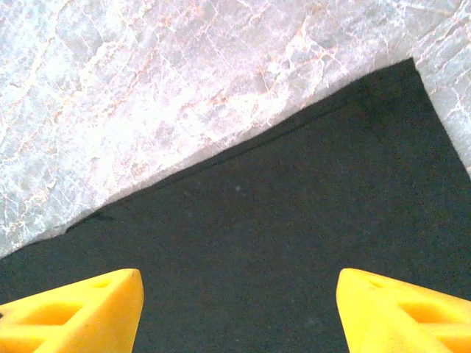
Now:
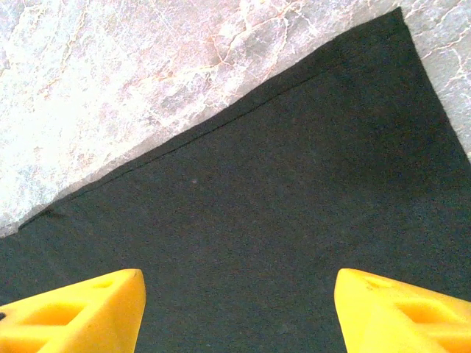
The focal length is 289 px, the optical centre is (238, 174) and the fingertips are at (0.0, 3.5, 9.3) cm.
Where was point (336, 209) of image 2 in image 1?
[359, 213]
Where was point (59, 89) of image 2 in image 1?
[123, 108]
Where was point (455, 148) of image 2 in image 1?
[457, 164]
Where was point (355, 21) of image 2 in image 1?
[377, 65]
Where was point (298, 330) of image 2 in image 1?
[322, 324]
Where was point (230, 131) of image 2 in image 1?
[273, 146]
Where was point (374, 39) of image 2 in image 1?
[392, 79]
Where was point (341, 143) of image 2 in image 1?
[364, 158]
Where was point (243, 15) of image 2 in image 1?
[288, 56]
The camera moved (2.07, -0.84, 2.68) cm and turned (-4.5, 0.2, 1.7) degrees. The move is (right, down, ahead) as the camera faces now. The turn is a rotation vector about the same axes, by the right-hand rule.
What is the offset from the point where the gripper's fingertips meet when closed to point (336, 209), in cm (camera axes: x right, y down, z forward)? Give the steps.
Match in image 1: (359, 213)
Lens distortion: small
Corrected for the turn = (359, 213) rotated by (4.5, -0.2, -1.7) degrees = (358, 186)
Parallax in y = 186 − 209 = -23 px
Pixels from centre = 186 − 174 = 12 px
Depth = (focal length × move down − pixels from centre × move ahead) ÷ parallax = (289 × (-0.84) − 12 × 2.68) ÷ (-23) = (-242.76 − 32.16) ÷ (-23) = -274.92 ÷ (-23) = 12.0 cm
Right of the camera = (x − centre x) × depth ÷ focal length = (336 − 238) × 12.0 ÷ 289 = 4.1 cm
Down from the camera = (y − centre y) × depth ÷ focal length = (209 − 174) × 12.0 ÷ 289 = 1.5 cm
Offset = (right, down, depth) − fingertips = (4.1, 1.5, 12.0) − (0.0, 3.5, 9.3) = (4.1, -2.0, 2.7) cm
Between the fingers? no
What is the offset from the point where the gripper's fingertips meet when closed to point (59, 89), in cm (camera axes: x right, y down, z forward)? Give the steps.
Match in image 1: (123, 108)
Lens distortion: small
Corrected for the turn = (123, 108) rotated by (4.5, -0.2, -1.7) degrees = (117, 87)
Parallax in x = 117 − 59 = 58 px
Pixels from centre = 117 − 238 = -121 px
Depth = (focal length × move right − pixels from centre × move ahead) ÷ parallax = (289 × 2.07 − (-121) × 2.68) ÷ 58 = (598.23 − (-324.28)) ÷ 58 = 922.51 ÷ 58 = 15.9 cm
Right of the camera ≈ -10.0 cm
Down from the camera ≈ -4.7 cm
Offset = (right, down, depth) − fingertips = (-10.0, -4.7, 15.9) − (0.0, 3.5, 9.3) = (-10.0, -8.2, 6.6) cm
Between the fingers? no
